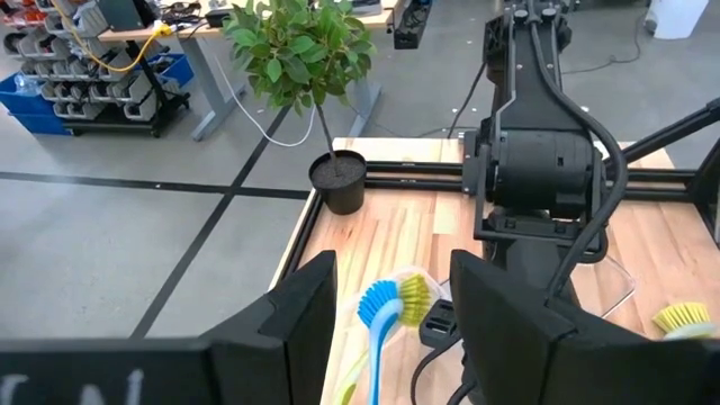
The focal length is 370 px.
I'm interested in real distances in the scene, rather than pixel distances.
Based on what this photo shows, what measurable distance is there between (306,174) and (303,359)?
2.240 m

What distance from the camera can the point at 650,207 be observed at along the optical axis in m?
0.684

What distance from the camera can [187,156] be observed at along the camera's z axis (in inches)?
102.07

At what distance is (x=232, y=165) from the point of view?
2443 millimetres

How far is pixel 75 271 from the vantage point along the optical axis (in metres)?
1.961

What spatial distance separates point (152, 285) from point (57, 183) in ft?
4.862

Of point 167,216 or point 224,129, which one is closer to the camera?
point 167,216

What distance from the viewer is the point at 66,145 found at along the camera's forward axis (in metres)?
2.952

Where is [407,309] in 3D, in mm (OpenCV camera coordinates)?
(56, 129, 451)

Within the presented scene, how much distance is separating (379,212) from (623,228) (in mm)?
459

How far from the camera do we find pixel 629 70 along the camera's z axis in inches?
100.78

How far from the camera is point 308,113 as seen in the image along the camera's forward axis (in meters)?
2.784

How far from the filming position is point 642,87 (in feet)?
7.880

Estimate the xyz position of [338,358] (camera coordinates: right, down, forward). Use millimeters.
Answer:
(-39, 241, 575)

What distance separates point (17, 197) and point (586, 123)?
3.454 m

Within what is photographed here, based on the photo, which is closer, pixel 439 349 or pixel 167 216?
pixel 439 349

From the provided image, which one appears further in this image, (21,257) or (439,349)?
(21,257)
